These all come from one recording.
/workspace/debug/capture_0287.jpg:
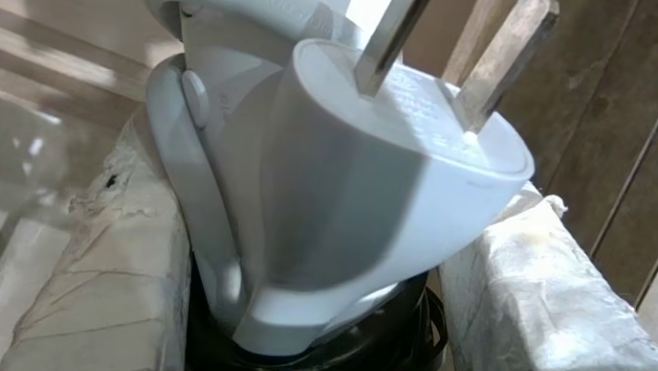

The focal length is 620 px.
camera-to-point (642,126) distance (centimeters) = 53.7
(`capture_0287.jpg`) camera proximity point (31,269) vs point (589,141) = point (589,141)
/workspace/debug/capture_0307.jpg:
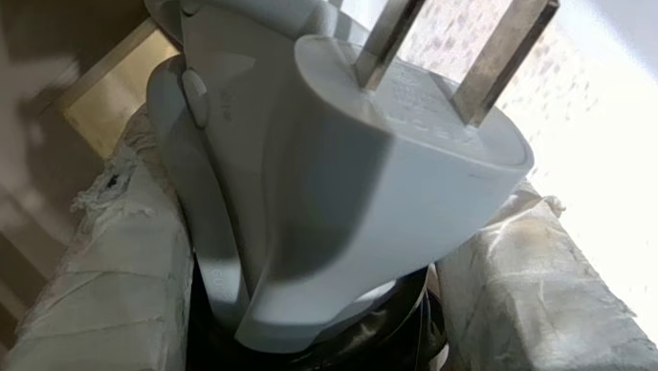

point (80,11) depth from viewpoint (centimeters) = 71.0
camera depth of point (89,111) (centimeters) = 71.7
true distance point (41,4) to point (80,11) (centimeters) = 4.5
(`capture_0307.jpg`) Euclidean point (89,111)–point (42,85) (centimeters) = 6.4
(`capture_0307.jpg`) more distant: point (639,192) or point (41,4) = point (41,4)
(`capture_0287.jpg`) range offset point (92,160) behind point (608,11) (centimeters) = 29.2
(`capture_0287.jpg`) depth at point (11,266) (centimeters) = 90.6
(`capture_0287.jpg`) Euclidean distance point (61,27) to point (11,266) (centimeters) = 50.4
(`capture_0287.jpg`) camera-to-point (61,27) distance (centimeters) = 55.4
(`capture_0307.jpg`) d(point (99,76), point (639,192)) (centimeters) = 59.8
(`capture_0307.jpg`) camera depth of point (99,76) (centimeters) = 72.0
